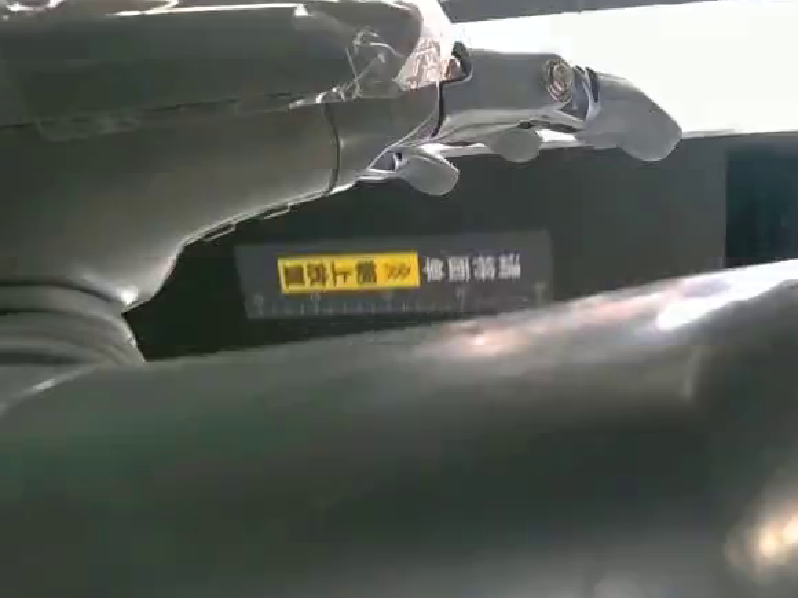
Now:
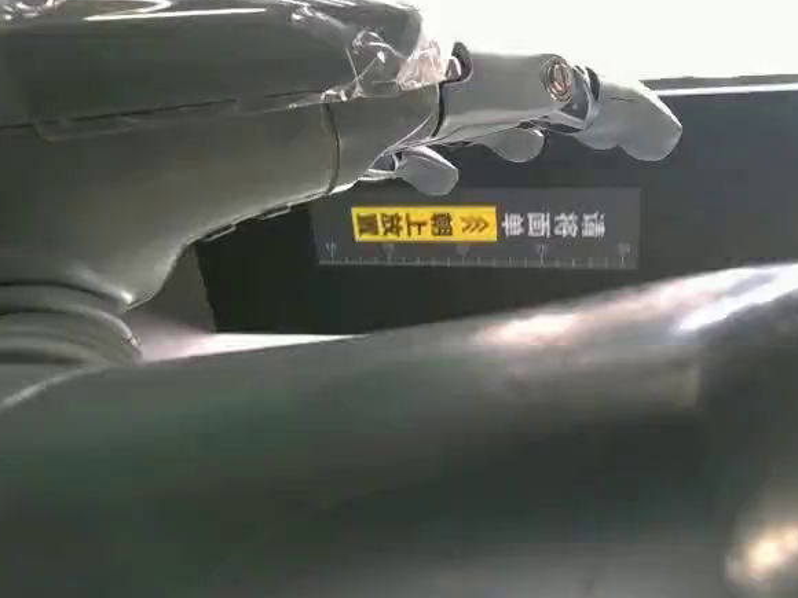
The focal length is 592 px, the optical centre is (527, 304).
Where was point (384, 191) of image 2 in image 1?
[312, 240]
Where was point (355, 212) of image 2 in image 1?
[281, 263]
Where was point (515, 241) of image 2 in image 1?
[436, 285]
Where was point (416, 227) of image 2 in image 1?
[341, 276]
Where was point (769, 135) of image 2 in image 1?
[663, 178]
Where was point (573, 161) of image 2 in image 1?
[486, 208]
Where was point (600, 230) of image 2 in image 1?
[516, 271]
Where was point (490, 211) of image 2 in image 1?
[411, 257]
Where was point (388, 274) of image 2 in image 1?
[315, 322]
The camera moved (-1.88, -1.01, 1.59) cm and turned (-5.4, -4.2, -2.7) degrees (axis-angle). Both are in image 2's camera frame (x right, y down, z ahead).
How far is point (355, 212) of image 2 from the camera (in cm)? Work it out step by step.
Same point in image 1: (281, 263)
Lens distortion: small
Corrected for the turn = (281, 263) rotated by (5.4, 4.2, 2.7) degrees = (331, 198)
Disparity in x = 331 - 355 = -24 px
Pixels from centre = 331 - 527 = -196 px
Depth = (focal length × move right - pixels from centre × move ahead) / disparity = (592 × (-1.88) - (-196) × 1.59) / (-24) = (-1112.96 - (-311.64)) / (-24) = -801.32 / (-24) = 33.4 cm
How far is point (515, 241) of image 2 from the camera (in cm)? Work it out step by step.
Same point in image 1: (436, 285)
Lens distortion: small
Corrected for the turn = (436, 285) rotated by (5.4, 4.2, 2.7) degrees = (482, 226)
Disparity in x = 482 - 515 = -33 px
Pixels from centre = 482 - 527 = -45 px
Depth = (focal length × move right - pixels from centre × move ahead) / disparity = (592 × (-1.88) - (-45) × 1.59) / (-33) = (-1112.96 - (-71.55)) / (-33) = -1041.41 / (-33) = 31.6 cm
